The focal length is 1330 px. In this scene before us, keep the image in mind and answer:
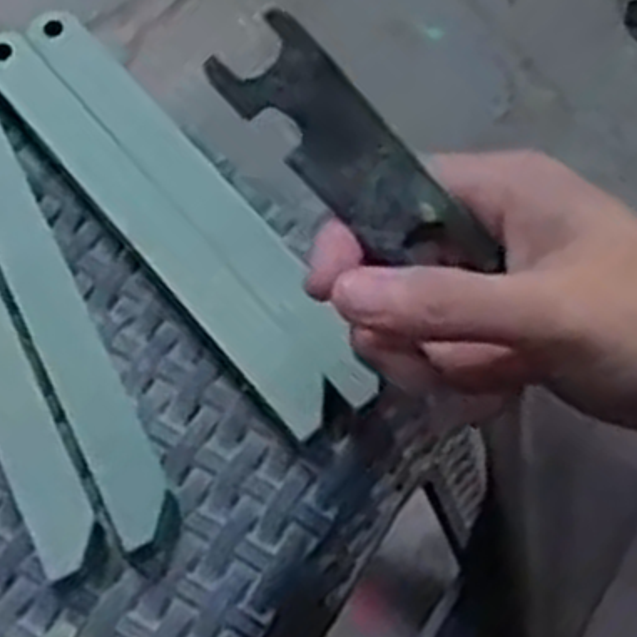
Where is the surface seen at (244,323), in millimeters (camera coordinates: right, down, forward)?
(-24, 1, 447)

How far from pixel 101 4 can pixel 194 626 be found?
2.709 ft

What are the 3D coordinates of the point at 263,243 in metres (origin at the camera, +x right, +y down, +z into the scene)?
(-0.019, -0.026, 0.459)

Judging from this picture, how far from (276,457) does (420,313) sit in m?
0.116

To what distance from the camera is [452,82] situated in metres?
1.076

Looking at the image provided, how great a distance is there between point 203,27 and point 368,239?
2.571ft

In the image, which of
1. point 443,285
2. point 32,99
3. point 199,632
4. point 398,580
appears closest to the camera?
point 443,285

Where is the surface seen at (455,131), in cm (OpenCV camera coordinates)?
(11.1, -15.2, 106.3)

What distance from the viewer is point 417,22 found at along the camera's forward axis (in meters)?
1.107

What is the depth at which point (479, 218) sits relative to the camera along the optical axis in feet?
1.221

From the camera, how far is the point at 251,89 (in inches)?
14.01

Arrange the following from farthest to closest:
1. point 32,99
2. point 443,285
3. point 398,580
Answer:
point 398,580
point 32,99
point 443,285

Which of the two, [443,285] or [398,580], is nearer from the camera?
[443,285]

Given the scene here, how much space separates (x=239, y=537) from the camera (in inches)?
17.24

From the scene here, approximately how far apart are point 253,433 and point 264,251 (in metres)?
0.062

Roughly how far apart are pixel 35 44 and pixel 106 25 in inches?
25.92

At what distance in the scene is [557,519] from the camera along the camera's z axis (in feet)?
2.074

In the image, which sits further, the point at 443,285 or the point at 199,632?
the point at 199,632

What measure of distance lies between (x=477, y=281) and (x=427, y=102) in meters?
0.745

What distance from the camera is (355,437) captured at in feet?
1.473

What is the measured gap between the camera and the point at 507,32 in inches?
43.03

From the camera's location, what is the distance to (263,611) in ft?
1.417
